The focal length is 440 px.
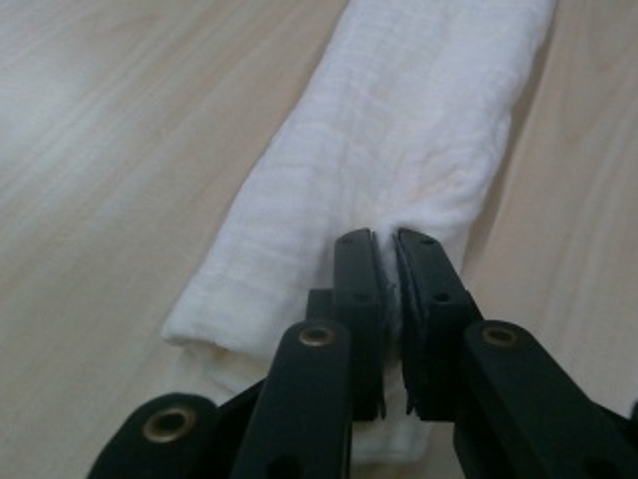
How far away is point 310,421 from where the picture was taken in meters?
0.055

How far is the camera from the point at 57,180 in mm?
143

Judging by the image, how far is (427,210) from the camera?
0.104 m

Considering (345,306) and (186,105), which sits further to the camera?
(186,105)

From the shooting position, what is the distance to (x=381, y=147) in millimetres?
126

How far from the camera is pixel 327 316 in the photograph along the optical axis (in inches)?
3.26

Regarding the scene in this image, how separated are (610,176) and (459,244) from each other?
68 mm

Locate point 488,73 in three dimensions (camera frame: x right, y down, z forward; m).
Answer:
(0.058, -0.057, 0.147)

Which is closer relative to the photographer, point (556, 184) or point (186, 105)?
point (556, 184)

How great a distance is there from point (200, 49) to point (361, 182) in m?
0.099

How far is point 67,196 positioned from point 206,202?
44 mm

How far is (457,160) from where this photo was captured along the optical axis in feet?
0.383

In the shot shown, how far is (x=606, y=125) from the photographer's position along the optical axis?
0.473ft

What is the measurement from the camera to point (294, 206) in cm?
10.6

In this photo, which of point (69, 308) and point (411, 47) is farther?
point (411, 47)

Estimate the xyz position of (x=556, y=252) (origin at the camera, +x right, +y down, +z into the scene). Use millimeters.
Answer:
(68, 4, 122)

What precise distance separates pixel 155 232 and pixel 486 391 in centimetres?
10.4
